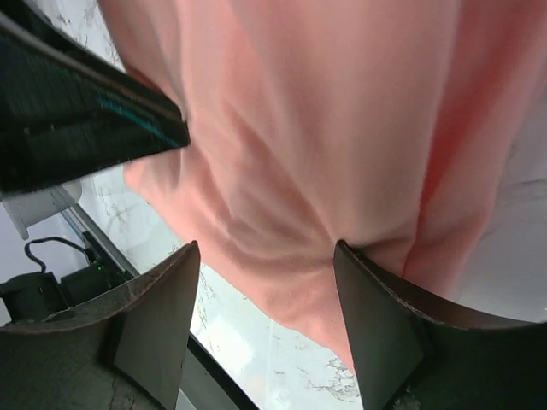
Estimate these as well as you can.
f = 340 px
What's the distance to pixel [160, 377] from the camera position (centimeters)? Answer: Close to 9.8 cm.
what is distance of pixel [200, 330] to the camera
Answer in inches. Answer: That's 13.2 in.
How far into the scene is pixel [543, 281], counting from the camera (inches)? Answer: I'd estimate 4.0 in.
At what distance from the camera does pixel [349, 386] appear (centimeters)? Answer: Roughly 18.9 cm from the viewpoint.
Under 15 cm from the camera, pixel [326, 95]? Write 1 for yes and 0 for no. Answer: 1
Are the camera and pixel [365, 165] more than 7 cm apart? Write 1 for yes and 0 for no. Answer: 1
